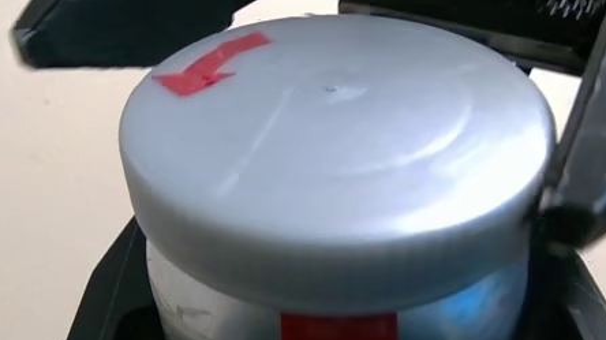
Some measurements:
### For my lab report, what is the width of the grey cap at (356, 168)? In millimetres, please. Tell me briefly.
To fit around the grey cap at (356, 168), the fingers should spread 54 mm.

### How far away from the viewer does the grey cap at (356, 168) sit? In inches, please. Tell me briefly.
The grey cap at (356, 168) has a depth from the camera of 2.6 in.

